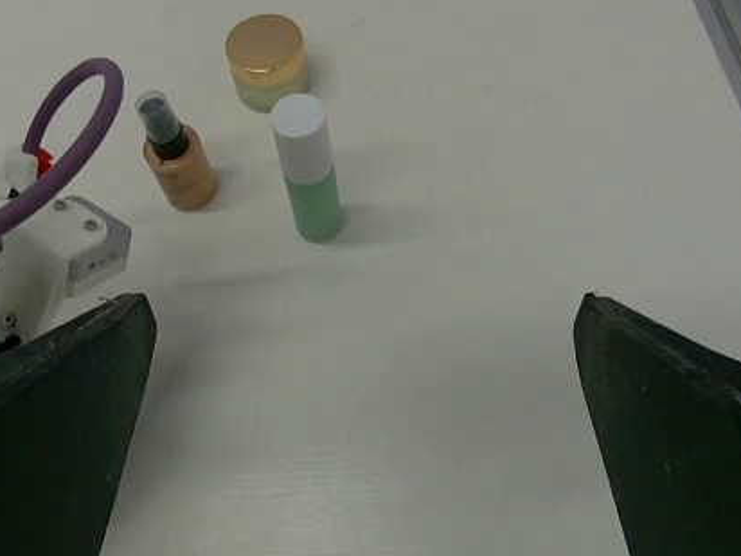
Input: An instruction says 'move ___ from the green-white bottle at pixel (299, 114) to reach the tan bottle at pixel (175, 155)' in the camera's view. Which word would make it wrong, left or right?
Output: right
Input: Picture this frame reflected across its vertical center line. On which side of the green-white bottle at pixel (299, 114), right or left, does the tan bottle at pixel (175, 155) land?
Output: right
